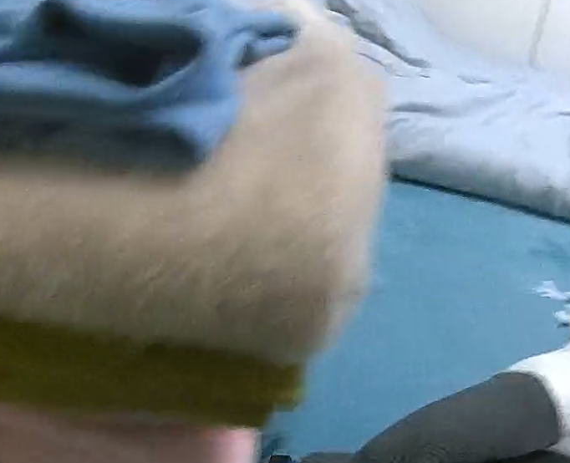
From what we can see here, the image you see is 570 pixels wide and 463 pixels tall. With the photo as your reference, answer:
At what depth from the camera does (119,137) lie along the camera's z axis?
0.150 m

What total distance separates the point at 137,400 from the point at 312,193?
4.39 inches

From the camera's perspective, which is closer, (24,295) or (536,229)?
(24,295)

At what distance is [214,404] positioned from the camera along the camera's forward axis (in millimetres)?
196

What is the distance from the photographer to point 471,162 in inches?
23.51

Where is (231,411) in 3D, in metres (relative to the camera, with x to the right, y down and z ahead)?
(-0.022, 0.072, 0.198)

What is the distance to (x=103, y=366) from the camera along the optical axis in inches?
7.18

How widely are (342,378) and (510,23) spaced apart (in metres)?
1.685

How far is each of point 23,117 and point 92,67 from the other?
0.084 feet

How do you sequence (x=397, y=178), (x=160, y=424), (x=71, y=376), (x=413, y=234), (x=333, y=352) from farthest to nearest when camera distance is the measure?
(x=397, y=178), (x=413, y=234), (x=333, y=352), (x=160, y=424), (x=71, y=376)

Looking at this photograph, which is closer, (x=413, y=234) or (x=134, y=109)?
(x=134, y=109)

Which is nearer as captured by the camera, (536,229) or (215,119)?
(215,119)

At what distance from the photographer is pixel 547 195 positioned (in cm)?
58.0

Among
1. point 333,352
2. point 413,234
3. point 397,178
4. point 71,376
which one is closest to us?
point 71,376

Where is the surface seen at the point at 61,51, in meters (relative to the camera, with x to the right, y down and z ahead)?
(-0.071, -0.060, 0.147)

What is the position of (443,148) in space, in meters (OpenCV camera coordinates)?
(0.191, -0.107, 0.606)

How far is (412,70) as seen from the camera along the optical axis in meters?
0.831

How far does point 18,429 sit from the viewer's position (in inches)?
9.13

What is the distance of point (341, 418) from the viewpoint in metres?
0.301

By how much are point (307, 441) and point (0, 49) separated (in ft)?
0.838

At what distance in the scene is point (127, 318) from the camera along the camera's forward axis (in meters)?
0.154

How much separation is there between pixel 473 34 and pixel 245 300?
1.790 meters

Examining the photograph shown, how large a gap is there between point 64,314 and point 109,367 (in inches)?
1.48
